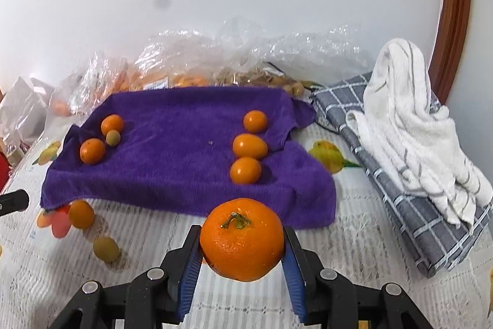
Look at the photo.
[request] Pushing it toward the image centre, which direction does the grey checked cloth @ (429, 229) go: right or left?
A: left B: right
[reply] A: left
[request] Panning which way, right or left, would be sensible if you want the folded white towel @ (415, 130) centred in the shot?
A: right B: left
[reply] A: right
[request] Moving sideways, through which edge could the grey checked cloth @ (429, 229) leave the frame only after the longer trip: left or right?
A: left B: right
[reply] A: left
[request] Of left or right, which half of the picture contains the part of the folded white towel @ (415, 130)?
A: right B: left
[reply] A: right
